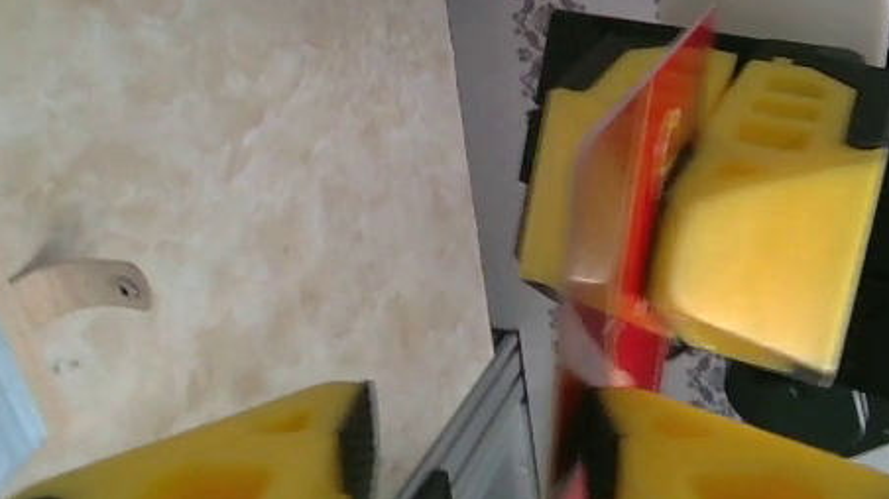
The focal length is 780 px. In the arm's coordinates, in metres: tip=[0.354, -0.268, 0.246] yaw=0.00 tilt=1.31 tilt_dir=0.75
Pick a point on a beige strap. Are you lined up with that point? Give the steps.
Beige strap: pixel (58, 289)
Going straight down, the gripper lands at: (481, 422)
Gap right in the image ~ 0.134 m, after correcting for the viewing angle (in raw pixels, the point is left of the landing spot)
Gap up in the image ~ 0.030 m
Image right, in the arm's axes = (cos(yaw), sin(yaw)) = (cos(0.00), sin(0.00)) = (1.000, 0.000)
Image up, in the arm's axes = (-sin(yaw), cos(yaw)) = (0.000, 1.000)
Move = gap right * image right + gap up * image up = 0.134 * (1.000, 0.000) + 0.030 * (0.000, 1.000) = (0.134, 0.030) m
Goal = tip + move = (0.354, -0.268) + (0.134, 0.030) = (0.488, -0.238) m
Length of the move = sqrt(0.134**2 + 0.030**2) = 0.137 m
Lined up (within 0.02 m)? 0.137 >= 0.02, so no
